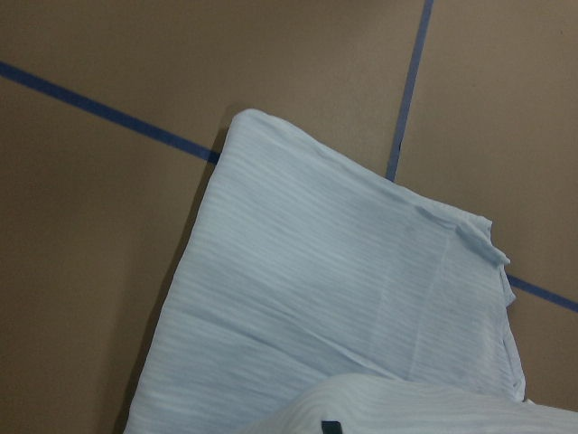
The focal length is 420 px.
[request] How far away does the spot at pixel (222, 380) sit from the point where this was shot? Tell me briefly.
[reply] About 12.1 in.
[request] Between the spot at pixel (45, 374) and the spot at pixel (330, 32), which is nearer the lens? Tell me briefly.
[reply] The spot at pixel (45, 374), by the look of it.
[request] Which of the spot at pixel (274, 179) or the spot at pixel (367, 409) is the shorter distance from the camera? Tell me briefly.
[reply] The nearer one is the spot at pixel (367, 409).
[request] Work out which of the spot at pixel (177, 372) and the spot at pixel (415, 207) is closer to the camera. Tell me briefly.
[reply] The spot at pixel (177, 372), it seems.
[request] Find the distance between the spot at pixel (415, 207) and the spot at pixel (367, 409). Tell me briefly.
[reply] About 7.7 in, straight-line.
